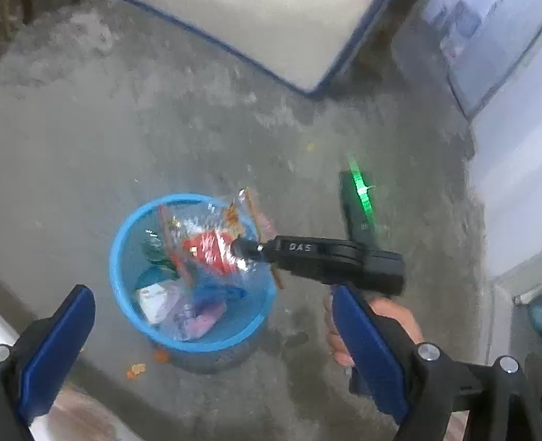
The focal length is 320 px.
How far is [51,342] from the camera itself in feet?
0.230

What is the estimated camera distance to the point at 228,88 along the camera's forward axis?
1046 mm

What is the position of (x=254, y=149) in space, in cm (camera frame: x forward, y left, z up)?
(94.1, 4.7, 21.2)

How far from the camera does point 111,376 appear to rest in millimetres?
499

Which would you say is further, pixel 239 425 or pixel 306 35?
pixel 306 35

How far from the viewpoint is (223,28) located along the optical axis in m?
1.113

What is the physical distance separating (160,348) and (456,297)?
3.328 ft

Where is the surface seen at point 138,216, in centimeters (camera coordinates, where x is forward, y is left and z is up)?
(48.1, 20.9, 0.5)

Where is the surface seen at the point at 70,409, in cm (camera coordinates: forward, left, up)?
(12.0, 9.6, -10.0)

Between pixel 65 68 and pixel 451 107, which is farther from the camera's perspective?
pixel 451 107

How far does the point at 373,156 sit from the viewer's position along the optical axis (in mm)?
1186

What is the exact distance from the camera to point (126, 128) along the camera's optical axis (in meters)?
0.794

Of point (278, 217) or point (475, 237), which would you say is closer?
point (278, 217)

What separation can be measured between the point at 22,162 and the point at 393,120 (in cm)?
150.5

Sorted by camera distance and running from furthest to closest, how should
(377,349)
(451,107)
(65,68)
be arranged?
(451,107)
(65,68)
(377,349)

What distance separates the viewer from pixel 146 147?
31.11 inches

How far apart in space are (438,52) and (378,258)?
3.715 m

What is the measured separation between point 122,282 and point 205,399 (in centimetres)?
29.4

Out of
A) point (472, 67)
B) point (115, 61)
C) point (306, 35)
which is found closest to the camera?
point (115, 61)

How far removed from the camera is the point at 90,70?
84.3 centimetres

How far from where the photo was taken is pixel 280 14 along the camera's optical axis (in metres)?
1.005

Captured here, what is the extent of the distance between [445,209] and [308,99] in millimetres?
750

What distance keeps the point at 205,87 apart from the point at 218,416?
0.962 meters
